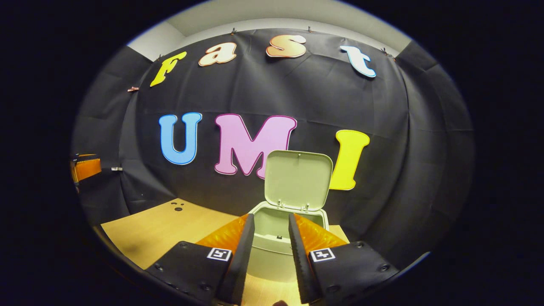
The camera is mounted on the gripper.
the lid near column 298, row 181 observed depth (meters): 0.39
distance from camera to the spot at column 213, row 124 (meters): 0.56
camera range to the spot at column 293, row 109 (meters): 0.52
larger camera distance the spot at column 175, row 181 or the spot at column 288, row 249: spot at column 175, row 181
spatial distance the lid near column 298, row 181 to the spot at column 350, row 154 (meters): 0.29
